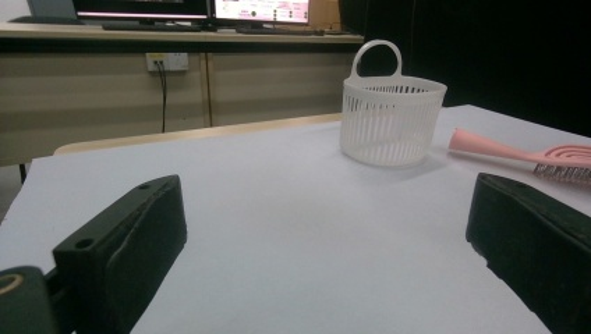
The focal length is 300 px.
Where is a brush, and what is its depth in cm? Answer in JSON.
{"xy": [565, 157], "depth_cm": 35.4}
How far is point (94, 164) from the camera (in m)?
0.34
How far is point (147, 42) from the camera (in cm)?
124.4
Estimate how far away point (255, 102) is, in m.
1.60
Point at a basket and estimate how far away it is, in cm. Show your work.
Location: (389, 116)
Edges: (343, 93), (437, 119)
Apparent size = sqrt((437 - 343)^2 + (119 - 93)^2) = 98 px
True size: about 12.1 cm
Distance from the camera = focal length * true size / apparent size = 300 * 12.1 / 98 = 37.0 cm
